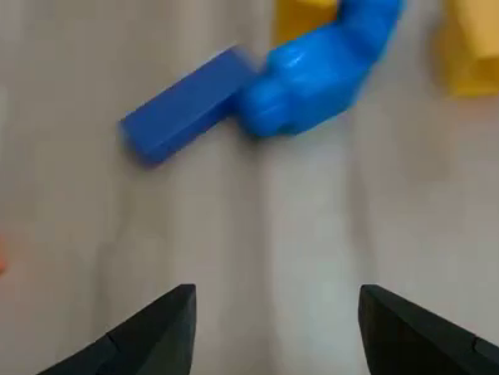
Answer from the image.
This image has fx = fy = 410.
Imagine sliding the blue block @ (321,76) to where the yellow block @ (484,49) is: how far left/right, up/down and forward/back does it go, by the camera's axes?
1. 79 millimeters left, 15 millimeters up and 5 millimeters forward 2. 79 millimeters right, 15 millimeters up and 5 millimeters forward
2
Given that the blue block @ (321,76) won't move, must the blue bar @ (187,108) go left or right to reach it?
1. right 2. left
1
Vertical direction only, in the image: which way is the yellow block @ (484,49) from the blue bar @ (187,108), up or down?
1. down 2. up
2
